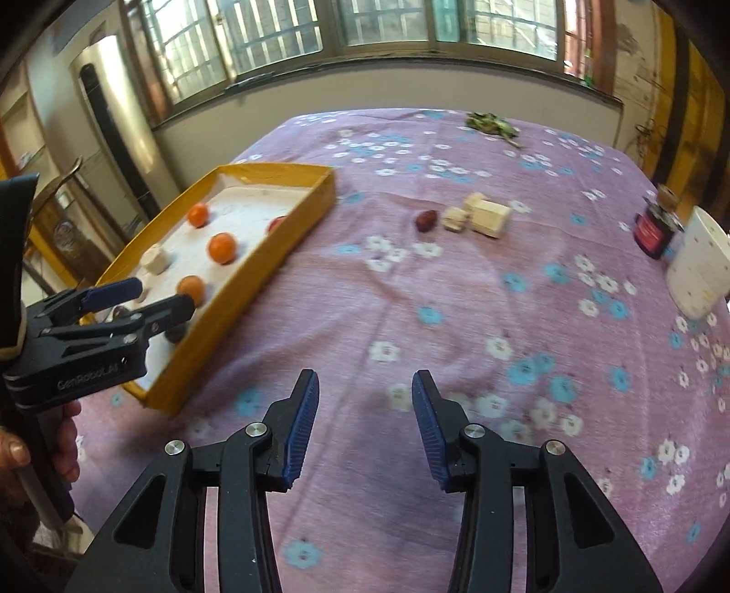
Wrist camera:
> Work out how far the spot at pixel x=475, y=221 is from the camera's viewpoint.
25 centimeters.
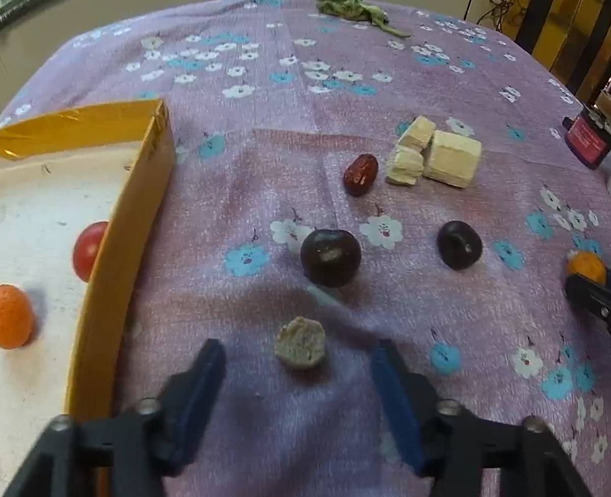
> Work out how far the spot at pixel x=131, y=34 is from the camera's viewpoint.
30 centimeters.
